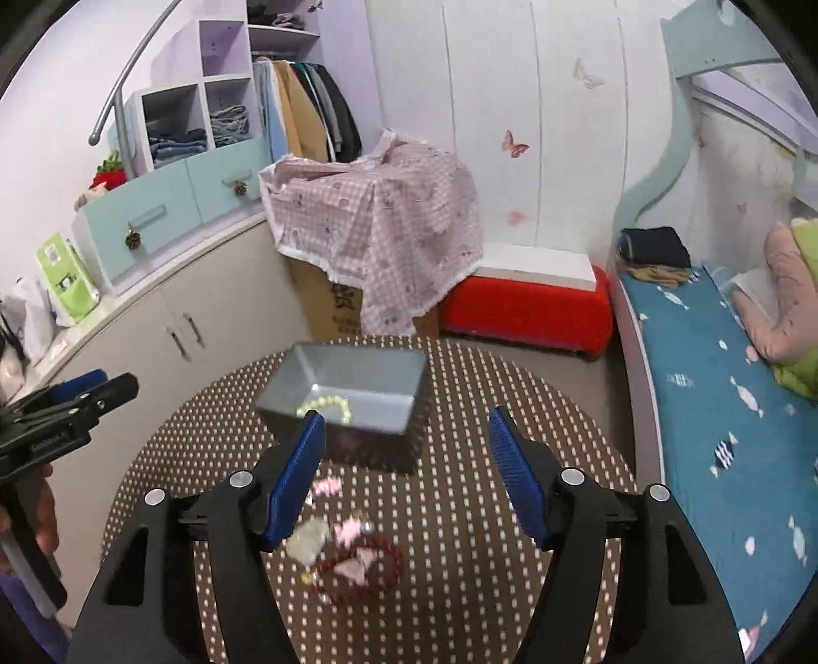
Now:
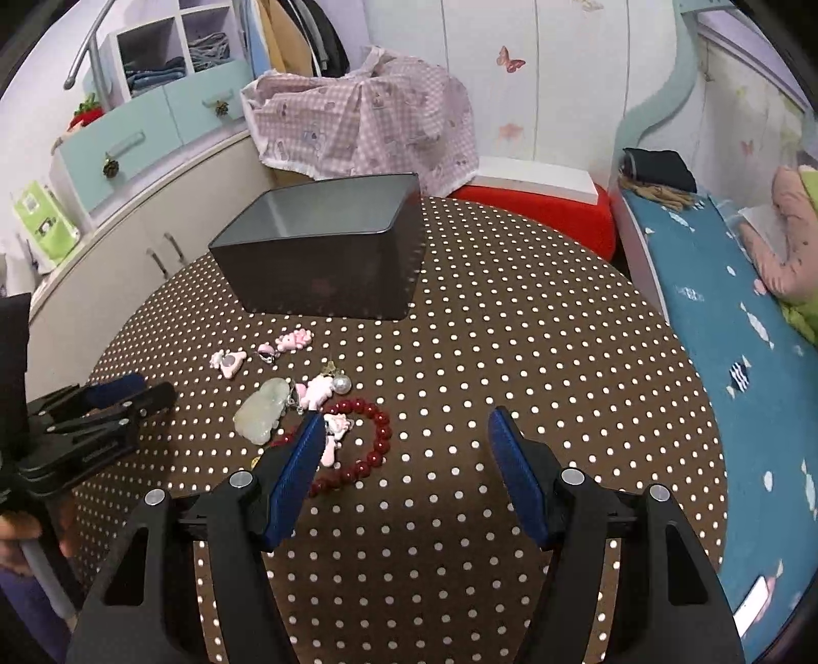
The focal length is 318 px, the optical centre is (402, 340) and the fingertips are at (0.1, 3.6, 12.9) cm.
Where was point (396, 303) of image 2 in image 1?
[408, 458]
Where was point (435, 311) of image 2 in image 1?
[438, 466]
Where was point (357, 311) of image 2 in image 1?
[377, 464]
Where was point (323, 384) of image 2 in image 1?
[354, 526]
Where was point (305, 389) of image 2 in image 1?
[341, 529]
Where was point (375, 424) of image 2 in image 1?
[393, 558]
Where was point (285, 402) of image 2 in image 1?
[326, 538]
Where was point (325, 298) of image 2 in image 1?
[352, 450]
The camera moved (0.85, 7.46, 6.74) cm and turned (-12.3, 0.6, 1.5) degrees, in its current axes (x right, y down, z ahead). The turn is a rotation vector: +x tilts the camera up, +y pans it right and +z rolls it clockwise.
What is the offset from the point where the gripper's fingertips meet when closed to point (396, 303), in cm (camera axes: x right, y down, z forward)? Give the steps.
Same point in image 1: (408, 458)
Lens distortion: too large to triangulate
Estimated depth ≈ 20.4 cm
Right of the camera = (x - centre x) * depth / focal length = (396 - 402) * 20.4 / 318 = -0.4 cm
Down from the camera = (y - centre y) * depth / focal length = (303 - 340) * 20.4 / 318 = -2.4 cm
From the fingertips = (right, down, depth) - fingertips = (-0.4, -2.4, 20.4) - (0.1, 3.6, 12.9) = (-0.5, -6.0, 7.5) cm
Between the fingers? no
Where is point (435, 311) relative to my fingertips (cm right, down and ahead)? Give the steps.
Same point in image 1: (438, 466)
Lens distortion: too large to triangulate
Estimated depth ≈ 21.5 cm
Right of the camera = (x - centre x) * depth / focal length = (435 - 402) * 21.5 / 318 = 2.2 cm
Down from the camera = (y - centre y) * depth / focal length = (311 - 340) * 21.5 / 318 = -2.0 cm
From the fingertips = (right, down, depth) - fingertips = (2.2, -2.0, 21.5) - (0.1, 3.6, 12.9) = (2.1, -5.6, 8.6) cm
Between the fingers? no
